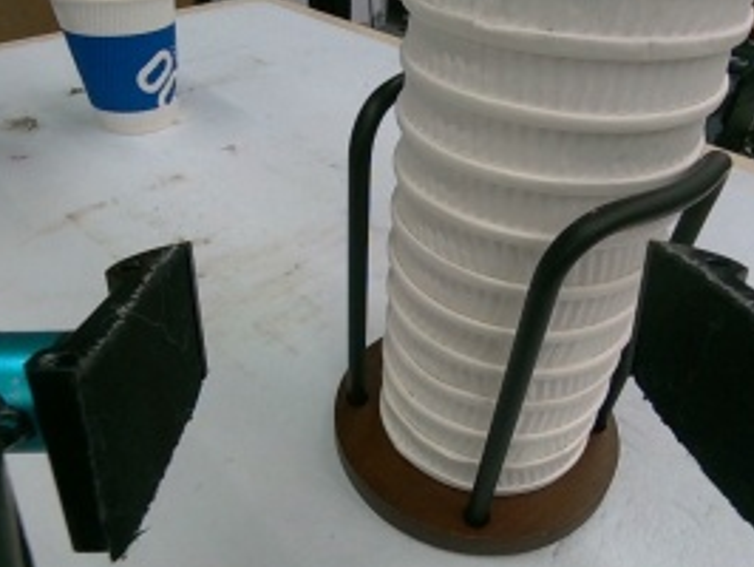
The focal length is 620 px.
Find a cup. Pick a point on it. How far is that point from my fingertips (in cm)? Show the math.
Where the fingertips would meet: at (416, 349), depth ≈ 11.2 cm
Cup: at (114, 9), depth ≈ 37.7 cm
Ahead = object depth - fingertip depth = 37.7 - 11.2 = 26.5 cm
Right of the fingertips ≈ -16.5 cm
Down from the fingertips ≈ -19.4 cm
Straight-line distance = √(ahead² + right² + down²) = √(26.5² + (-16.5)² + (-19.4)²) = 36.8 cm
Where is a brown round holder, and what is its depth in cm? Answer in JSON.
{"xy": [537, 517], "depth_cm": 20.0}
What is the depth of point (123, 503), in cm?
7.8
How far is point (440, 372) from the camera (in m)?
0.180
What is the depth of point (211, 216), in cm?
35.3
